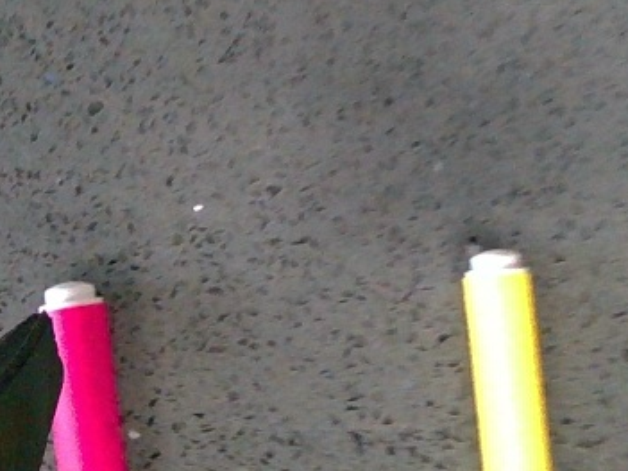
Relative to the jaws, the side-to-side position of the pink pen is 2.0 inches to the left.
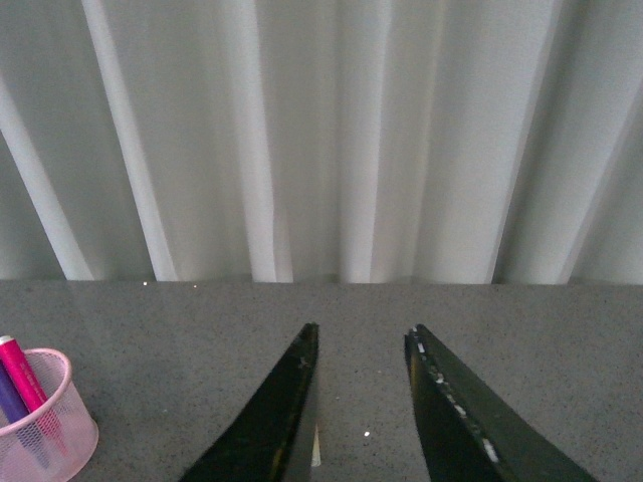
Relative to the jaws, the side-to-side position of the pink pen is 10.8 inches to the left.
